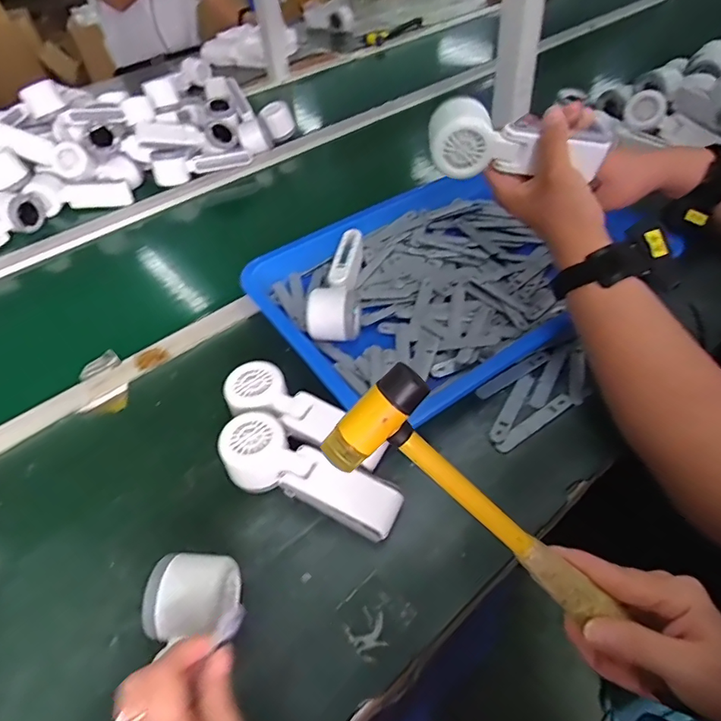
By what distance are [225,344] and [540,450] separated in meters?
0.362

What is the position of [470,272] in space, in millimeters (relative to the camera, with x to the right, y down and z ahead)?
(140, -112, 645)

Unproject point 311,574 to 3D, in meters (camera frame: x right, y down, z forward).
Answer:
(-0.040, 0.176, 0.419)

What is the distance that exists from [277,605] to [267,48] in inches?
47.95

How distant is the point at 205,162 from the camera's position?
0.896 metres

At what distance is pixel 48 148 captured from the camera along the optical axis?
2.824ft

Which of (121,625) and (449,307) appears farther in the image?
(449,307)

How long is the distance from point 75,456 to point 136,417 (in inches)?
2.67

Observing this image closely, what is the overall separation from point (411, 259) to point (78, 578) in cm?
49.4

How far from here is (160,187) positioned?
0.891 metres

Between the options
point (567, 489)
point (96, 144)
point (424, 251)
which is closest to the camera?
point (567, 489)

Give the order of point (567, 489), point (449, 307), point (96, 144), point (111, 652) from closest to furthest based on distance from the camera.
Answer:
point (111, 652), point (567, 489), point (449, 307), point (96, 144)

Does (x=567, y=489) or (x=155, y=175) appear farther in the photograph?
(x=155, y=175)

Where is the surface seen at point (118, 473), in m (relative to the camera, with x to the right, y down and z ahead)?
(-0.235, 0.109, 0.494)

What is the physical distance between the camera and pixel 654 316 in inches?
18.27

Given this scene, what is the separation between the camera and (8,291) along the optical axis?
88.5cm

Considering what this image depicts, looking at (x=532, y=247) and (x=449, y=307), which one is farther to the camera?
(x=532, y=247)

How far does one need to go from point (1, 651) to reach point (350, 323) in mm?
411

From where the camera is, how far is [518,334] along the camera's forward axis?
0.563 metres

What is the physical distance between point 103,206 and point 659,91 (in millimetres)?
948

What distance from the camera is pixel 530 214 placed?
48.9 centimetres

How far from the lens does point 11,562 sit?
0.442 meters

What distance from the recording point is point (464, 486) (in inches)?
11.05
